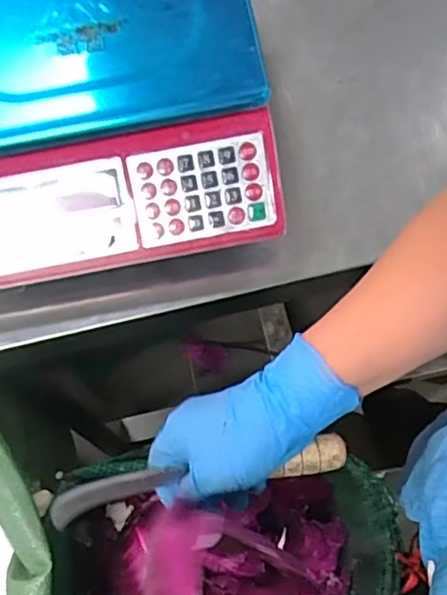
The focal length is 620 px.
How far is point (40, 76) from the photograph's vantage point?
55.1 cm

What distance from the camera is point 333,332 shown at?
14.79 inches

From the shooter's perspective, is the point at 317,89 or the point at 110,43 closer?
the point at 110,43

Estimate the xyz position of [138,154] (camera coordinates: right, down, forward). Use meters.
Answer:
(-0.074, -0.122, 0.556)

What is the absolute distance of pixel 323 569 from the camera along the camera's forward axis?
707mm

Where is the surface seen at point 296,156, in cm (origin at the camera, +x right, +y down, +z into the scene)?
(7.0, -13.4, 63.0)

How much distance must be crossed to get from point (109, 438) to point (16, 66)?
2.220ft

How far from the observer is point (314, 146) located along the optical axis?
0.639 m

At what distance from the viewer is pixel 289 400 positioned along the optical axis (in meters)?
0.372

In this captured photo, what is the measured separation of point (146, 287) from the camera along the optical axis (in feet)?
1.956

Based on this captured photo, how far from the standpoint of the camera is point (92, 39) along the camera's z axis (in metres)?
0.559

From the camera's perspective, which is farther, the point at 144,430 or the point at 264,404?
the point at 144,430

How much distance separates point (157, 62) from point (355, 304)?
0.985 ft

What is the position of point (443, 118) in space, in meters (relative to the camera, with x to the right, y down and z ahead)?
(0.214, -0.171, 0.645)

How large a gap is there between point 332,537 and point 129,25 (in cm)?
58.2

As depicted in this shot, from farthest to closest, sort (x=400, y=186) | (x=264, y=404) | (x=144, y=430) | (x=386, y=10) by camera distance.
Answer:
(x=144, y=430)
(x=386, y=10)
(x=400, y=186)
(x=264, y=404)

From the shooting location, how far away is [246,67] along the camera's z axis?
0.538 m

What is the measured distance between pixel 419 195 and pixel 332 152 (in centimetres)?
9.4

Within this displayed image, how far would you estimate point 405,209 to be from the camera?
61.8 centimetres

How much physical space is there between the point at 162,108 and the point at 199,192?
0.074m

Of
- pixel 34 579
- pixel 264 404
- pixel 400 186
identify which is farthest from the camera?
pixel 400 186

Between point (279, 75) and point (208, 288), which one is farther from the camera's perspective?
point (279, 75)

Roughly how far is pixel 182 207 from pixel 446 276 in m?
0.267
